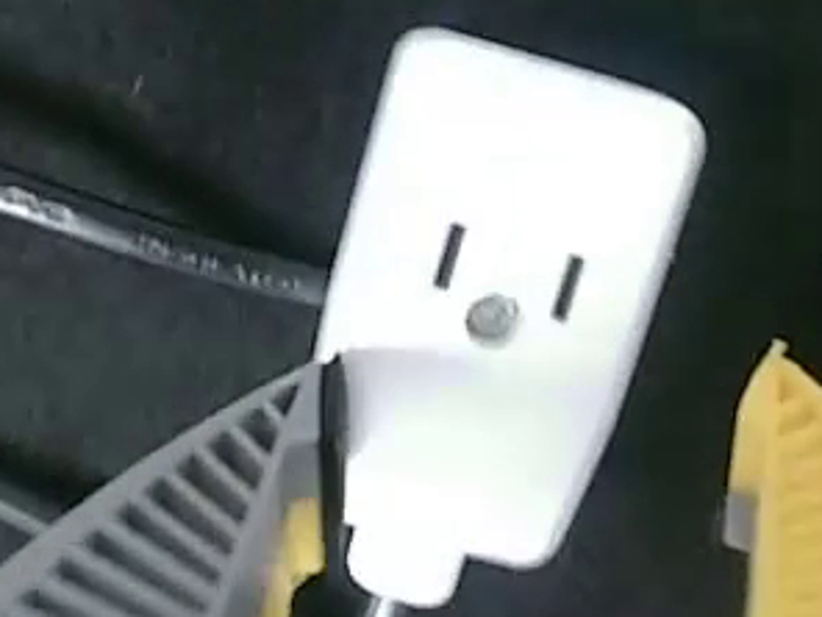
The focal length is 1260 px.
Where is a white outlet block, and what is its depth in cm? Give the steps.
Position in the image: (523, 198)
Edges: (331, 289), (630, 375)
Size in pixels = √((630 − 331)² + (375 − 289)²) = 311 px
Actual size ≈ 3.1 cm
Depth = focal length × actual size ÷ size in pixels = 1260 × 3.1 ÷ 311 = 12.6 cm
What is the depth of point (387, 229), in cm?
12.3
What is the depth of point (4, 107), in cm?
14.7
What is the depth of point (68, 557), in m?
0.094
